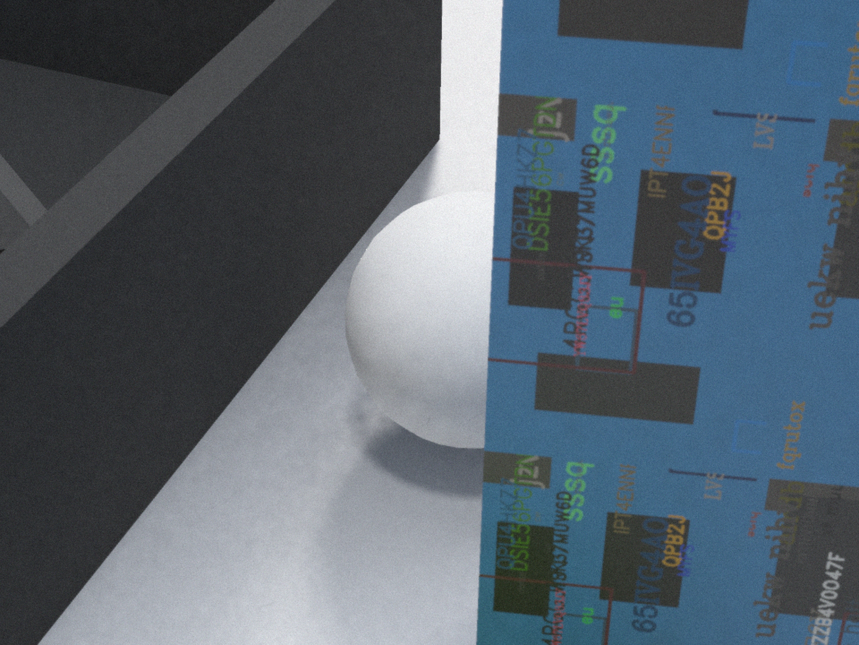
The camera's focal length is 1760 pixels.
From where this photo was taken, how far away is the spot at x=537, y=170?
Answer: 22.1 cm.
If I drew a straight line from the spot at x=682, y=503 to the spot at x=103, y=98, how long would it be?
Answer: 31.6 cm.
When you look at this picture and think about how far things are from the camera, which would you say is nearer, the spot at x=103, y=98 or the spot at x=94, y=489?
Answer: The spot at x=94, y=489.
Depth difference? the spot at x=682, y=503 vs. the spot at x=795, y=15.
Answer: 4.6 cm.
